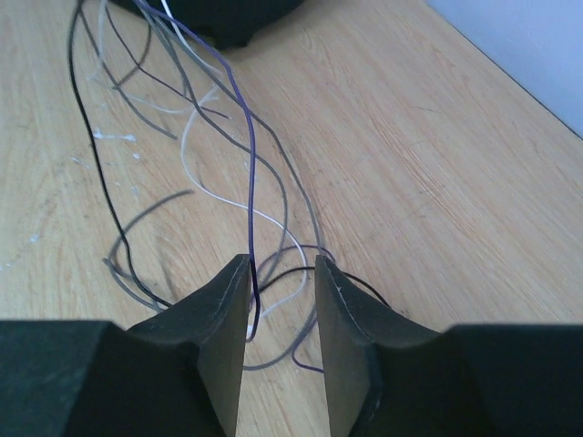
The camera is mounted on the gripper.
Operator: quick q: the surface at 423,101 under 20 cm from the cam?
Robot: No
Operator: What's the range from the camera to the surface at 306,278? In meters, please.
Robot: About 0.294 m.
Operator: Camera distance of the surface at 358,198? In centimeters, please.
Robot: Depth: 34.3 cm.
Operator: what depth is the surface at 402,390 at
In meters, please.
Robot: Roughly 0.052 m from the viewpoint.
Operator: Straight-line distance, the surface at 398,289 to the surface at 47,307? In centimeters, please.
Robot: My estimate is 26.8 cm.
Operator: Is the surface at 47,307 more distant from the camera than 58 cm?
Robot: No
